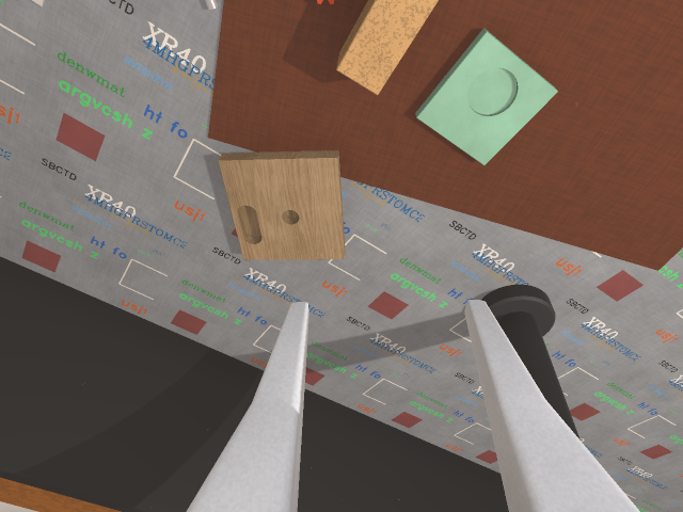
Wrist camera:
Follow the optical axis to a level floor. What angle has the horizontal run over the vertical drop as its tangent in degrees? ~40 degrees
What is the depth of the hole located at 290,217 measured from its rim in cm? ~1.2 cm
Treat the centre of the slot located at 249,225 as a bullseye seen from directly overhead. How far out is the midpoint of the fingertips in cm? ~22.7 cm
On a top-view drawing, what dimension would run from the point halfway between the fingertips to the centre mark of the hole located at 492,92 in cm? ~10.8 cm
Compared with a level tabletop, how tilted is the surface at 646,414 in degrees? ~0 degrees
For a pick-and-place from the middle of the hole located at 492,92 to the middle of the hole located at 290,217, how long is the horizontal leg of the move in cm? ~22.0 cm
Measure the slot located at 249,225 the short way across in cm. ~2.1 cm
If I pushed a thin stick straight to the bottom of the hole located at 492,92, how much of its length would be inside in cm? ~0.4 cm
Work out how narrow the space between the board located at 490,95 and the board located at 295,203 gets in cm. ~7.8 cm
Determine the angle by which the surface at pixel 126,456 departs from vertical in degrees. ~0 degrees
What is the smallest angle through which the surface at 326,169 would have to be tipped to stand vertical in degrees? ~90 degrees
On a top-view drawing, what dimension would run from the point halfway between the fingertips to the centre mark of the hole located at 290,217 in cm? ~19.5 cm
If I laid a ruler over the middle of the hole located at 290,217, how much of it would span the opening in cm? ~1.8 cm
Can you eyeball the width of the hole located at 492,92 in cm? ~4.0 cm
